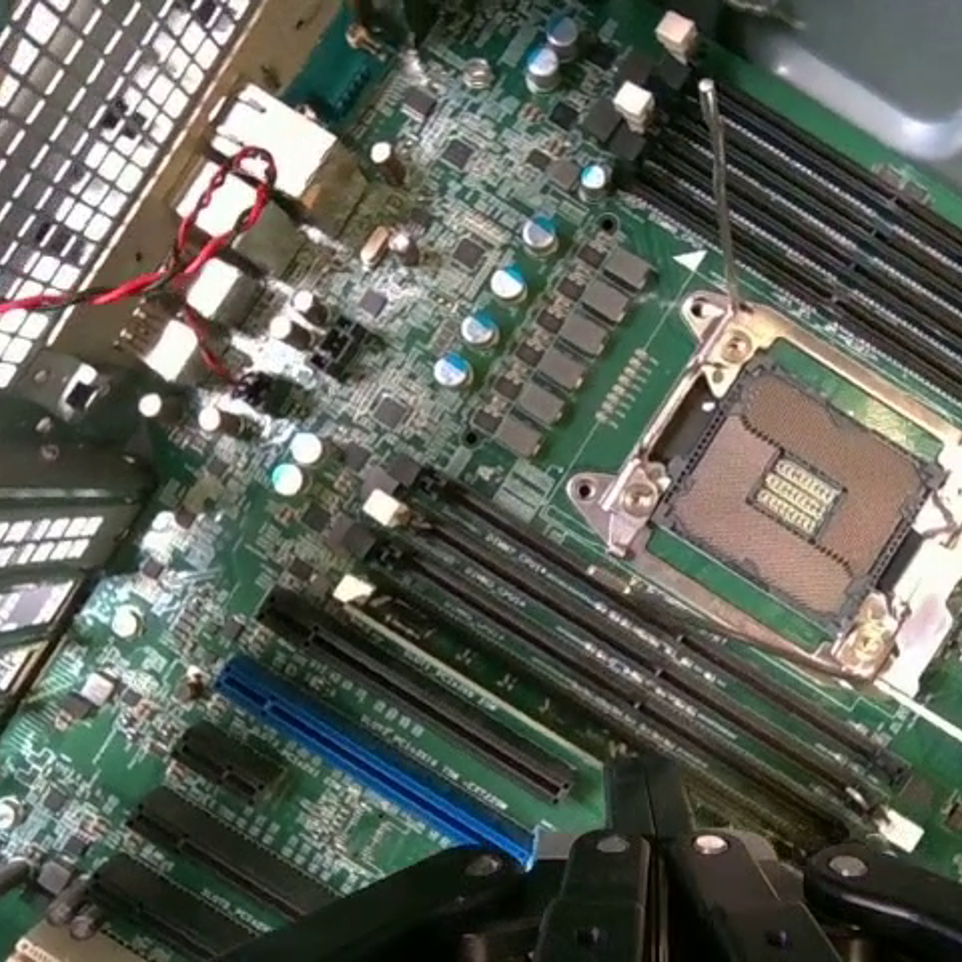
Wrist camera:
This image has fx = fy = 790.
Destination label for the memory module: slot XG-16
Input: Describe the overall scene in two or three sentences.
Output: A green computer motherboard sits inside a metal case, with an open processor socket, long dark slots and many small components. A perforated metal panel runs along the upper left, with a twisted pair of wires near it. The dark jaws of a gripper reach in from the bottom edge.
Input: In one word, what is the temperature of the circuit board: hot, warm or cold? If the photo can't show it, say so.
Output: Unknown
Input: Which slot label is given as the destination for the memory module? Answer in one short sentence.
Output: The memory module should go to slot XG-16.
Input: At what distance from the camera does the CPU socket at 798,500 appear (cm)?
Output: Roughly 20.7 cm.
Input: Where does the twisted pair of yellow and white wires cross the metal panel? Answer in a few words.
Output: The wires are red and black, at left.
Input: Check whether the CPU socket at 798,500 measures more than 4 cm from side to side. (yes/no)
Output: Yes.
